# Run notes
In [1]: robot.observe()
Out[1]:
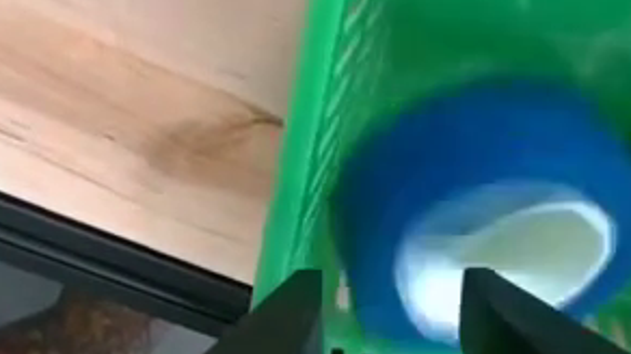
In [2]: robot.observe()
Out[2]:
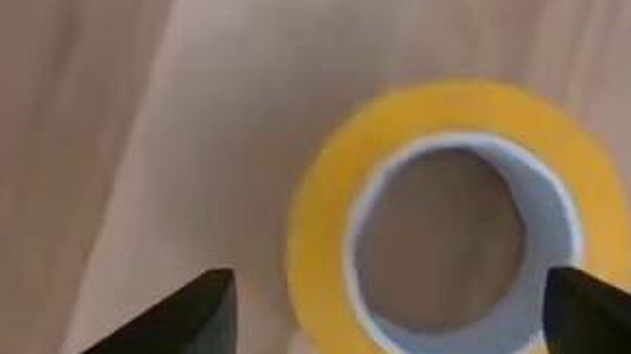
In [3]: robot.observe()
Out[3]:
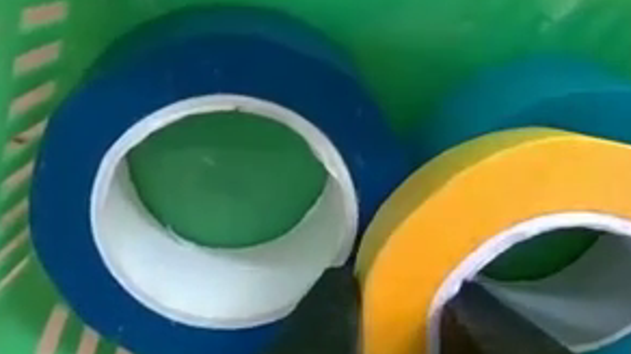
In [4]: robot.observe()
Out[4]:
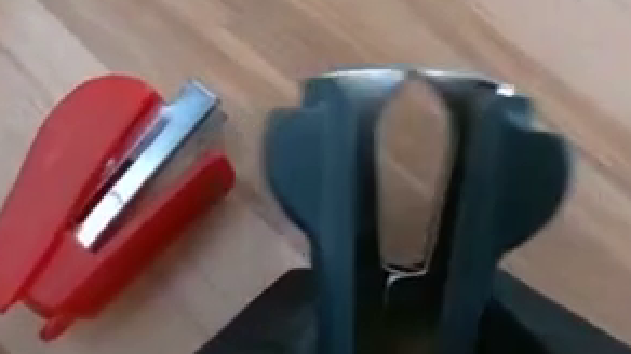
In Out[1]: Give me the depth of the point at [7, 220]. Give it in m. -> 0.187 m
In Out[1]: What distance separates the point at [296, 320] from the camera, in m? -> 0.085 m
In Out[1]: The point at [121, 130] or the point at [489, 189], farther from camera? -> The point at [121, 130]
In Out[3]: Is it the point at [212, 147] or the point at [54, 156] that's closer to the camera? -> The point at [54, 156]
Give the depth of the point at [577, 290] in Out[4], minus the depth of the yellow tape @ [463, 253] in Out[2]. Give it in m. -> -0.039 m
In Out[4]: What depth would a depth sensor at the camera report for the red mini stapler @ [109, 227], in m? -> 0.097 m
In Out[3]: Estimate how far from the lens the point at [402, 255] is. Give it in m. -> 0.089 m
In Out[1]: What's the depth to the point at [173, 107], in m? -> 0.176 m
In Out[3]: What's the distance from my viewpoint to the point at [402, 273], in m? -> 0.089 m
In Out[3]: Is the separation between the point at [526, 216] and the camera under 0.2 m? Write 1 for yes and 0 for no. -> 1
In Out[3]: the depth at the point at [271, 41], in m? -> 0.125 m
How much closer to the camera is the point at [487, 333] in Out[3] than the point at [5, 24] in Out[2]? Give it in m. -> 0.060 m
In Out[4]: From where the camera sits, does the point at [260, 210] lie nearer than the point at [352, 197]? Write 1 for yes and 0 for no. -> 0
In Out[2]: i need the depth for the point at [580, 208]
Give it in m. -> 0.120 m
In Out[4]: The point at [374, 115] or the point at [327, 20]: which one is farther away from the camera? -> The point at [327, 20]
